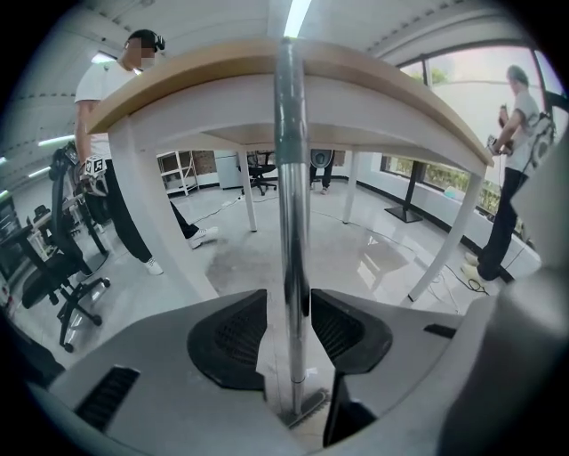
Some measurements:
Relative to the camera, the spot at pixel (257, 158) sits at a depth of 209 cm.
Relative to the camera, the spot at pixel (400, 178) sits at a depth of 174 cm.
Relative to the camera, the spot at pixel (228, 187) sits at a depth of 250 cm.
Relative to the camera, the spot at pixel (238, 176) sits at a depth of 241 cm.
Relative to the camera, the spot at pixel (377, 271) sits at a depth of 70 cm.
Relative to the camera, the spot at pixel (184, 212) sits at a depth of 158 cm.
